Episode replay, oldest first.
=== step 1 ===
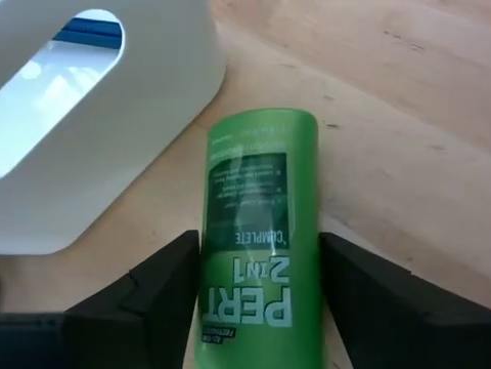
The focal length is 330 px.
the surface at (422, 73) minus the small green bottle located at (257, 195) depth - 3 cm
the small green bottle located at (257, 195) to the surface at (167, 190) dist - 5 cm
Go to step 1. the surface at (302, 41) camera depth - 14 cm
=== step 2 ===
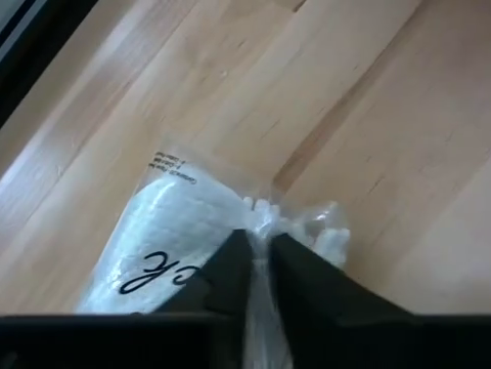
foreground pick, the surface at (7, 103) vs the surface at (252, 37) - the surface at (252, 37)
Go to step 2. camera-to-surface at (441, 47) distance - 11 cm
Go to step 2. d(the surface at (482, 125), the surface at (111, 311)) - 14 cm
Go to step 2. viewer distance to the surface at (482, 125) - 10 cm
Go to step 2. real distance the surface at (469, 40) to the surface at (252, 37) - 7 cm
